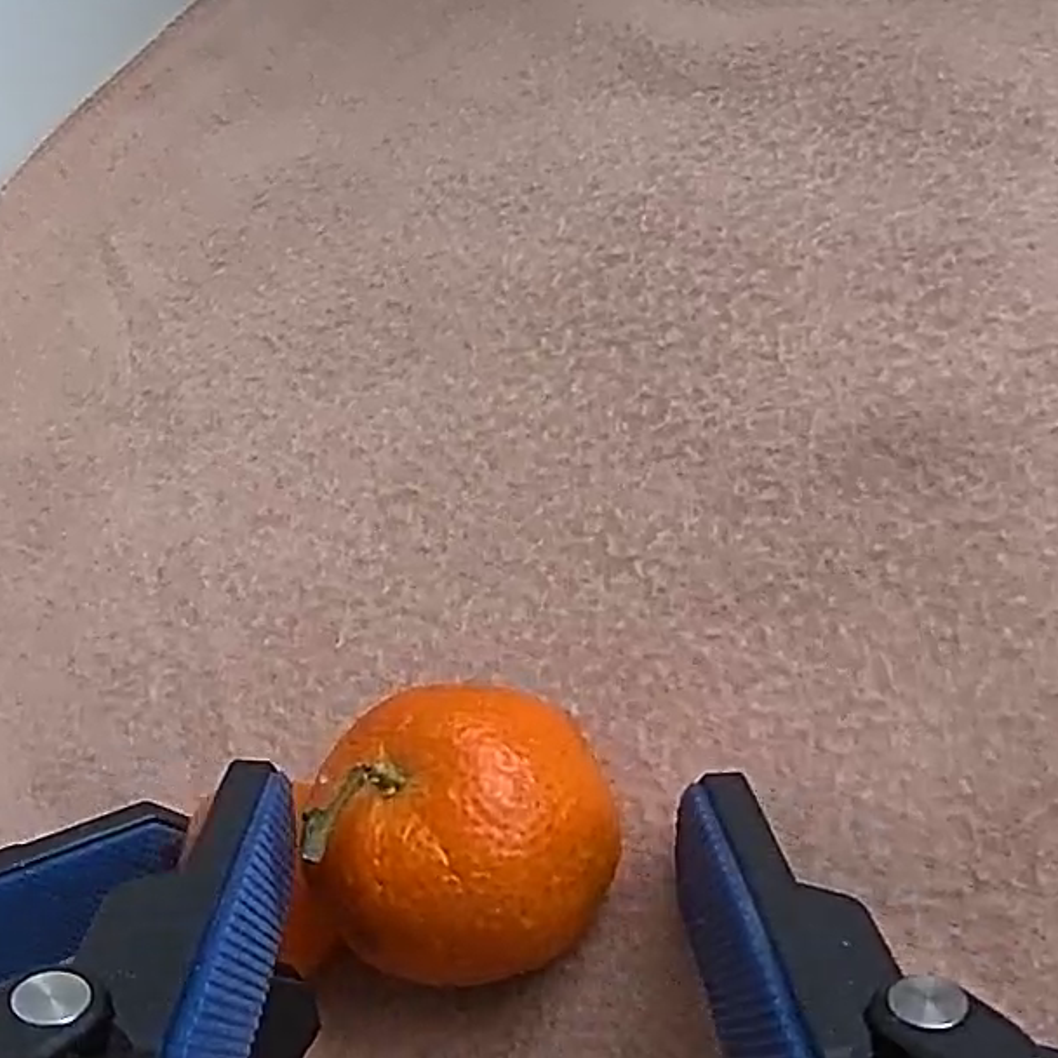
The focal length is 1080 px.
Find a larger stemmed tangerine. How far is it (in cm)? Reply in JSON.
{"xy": [477, 836], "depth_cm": 11.1}
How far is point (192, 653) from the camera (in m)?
0.176
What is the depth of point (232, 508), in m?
0.190
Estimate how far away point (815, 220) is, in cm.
16.6
